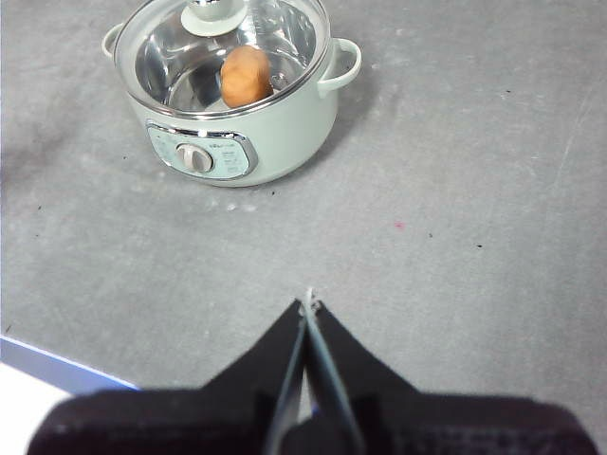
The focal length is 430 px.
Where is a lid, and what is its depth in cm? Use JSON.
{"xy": [169, 65], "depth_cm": 54.6}
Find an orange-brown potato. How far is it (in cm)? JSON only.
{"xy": [245, 70], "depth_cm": 49.6}
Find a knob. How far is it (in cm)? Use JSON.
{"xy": [196, 160], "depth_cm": 46.1}
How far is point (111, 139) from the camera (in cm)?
59.5
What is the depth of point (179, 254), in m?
0.500
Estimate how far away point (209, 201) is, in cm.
53.4
